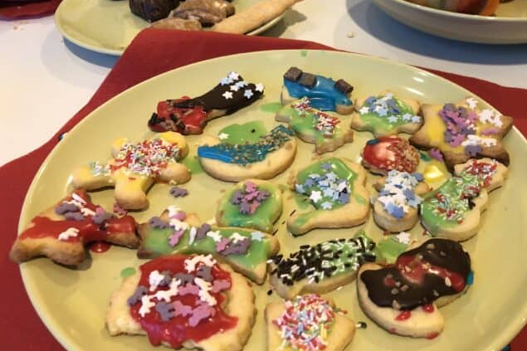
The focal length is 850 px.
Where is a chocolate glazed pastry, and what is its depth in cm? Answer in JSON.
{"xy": [420, 275], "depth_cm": 44.5}
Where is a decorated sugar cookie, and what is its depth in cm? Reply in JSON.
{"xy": [186, 306], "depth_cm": 43.4}
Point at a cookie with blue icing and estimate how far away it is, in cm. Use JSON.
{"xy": [248, 155], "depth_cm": 52.6}
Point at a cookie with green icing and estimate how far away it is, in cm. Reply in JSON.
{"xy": [207, 242], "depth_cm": 47.0}
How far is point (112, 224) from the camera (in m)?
0.47
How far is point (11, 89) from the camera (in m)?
0.62
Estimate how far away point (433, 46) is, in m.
0.67
